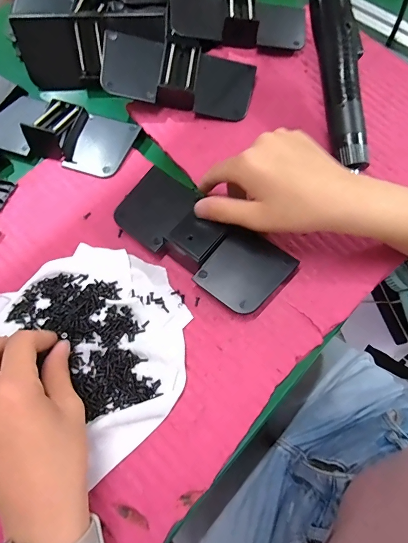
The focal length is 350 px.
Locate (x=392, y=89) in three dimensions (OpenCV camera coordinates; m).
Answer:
(0.215, -0.208, 0.397)

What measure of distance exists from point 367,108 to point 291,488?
0.454 meters

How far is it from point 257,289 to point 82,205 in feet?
0.635

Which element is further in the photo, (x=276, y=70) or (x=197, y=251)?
(x=276, y=70)

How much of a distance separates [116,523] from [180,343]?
0.435 feet

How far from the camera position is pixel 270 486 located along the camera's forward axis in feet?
1.397

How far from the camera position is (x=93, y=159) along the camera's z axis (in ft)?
1.191

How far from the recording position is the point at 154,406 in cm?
26.9

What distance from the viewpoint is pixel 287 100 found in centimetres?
39.2

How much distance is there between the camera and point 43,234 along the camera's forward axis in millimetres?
339

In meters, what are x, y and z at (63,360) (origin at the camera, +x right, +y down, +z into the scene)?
(-0.107, 0.067, 0.264)

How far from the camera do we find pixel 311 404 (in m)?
0.466

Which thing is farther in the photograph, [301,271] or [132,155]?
[132,155]

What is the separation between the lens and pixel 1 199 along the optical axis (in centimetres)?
34.7

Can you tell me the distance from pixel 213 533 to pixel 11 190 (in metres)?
0.473

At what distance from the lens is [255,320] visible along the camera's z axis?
11.81 inches

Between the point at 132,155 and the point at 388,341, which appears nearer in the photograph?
the point at 132,155

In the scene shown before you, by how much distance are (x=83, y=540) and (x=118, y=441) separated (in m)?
0.065

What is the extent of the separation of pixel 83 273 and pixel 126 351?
83 millimetres

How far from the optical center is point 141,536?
24.4 centimetres

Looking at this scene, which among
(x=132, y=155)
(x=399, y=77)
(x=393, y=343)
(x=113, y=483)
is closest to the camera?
(x=113, y=483)

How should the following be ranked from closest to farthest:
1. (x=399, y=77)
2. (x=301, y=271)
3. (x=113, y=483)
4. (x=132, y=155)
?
(x=113, y=483)
(x=301, y=271)
(x=132, y=155)
(x=399, y=77)

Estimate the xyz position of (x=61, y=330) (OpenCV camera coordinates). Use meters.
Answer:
(-0.117, 0.048, 0.286)
